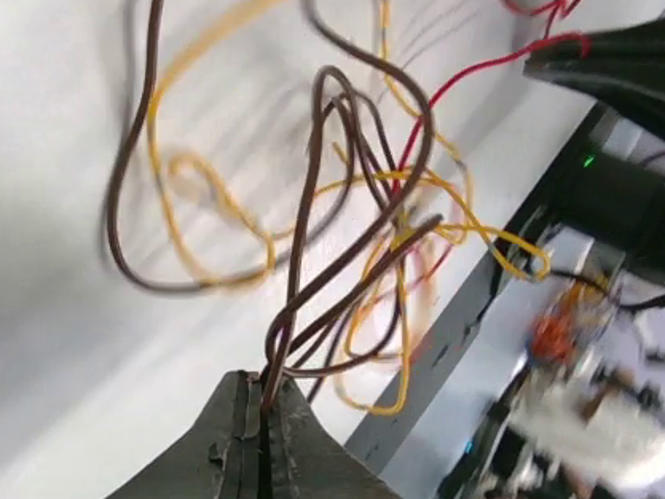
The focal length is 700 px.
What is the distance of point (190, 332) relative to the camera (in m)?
0.172

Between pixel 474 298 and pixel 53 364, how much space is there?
1.231ft

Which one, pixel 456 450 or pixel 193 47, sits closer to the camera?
pixel 193 47

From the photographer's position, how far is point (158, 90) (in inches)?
4.89

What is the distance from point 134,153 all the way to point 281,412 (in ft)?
0.179

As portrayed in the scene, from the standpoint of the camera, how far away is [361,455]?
40.8 cm

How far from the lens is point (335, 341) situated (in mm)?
270

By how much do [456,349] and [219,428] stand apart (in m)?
0.428

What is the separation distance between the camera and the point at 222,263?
170 millimetres

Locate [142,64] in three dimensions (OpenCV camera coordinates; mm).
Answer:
(-33, -31, 118)

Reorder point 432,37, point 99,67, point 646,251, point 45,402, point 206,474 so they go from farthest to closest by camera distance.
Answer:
point 646,251 → point 432,37 → point 45,402 → point 99,67 → point 206,474

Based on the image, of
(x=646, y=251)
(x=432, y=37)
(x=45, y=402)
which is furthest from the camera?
(x=646, y=251)

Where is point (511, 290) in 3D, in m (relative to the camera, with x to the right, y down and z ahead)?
(0.147, 0.036, 0.590)

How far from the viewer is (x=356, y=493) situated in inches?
3.12

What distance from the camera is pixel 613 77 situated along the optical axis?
0.274 metres

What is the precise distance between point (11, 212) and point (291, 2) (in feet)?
0.243

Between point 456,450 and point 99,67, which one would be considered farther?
point 456,450

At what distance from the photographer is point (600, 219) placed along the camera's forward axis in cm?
50.0

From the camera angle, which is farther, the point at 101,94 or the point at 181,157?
the point at 181,157

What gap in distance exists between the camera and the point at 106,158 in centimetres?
12.0

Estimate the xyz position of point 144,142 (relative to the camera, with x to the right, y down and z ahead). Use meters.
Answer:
(-0.035, -0.020, 0.127)

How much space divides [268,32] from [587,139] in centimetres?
41.8

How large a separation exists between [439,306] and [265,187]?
0.244 metres
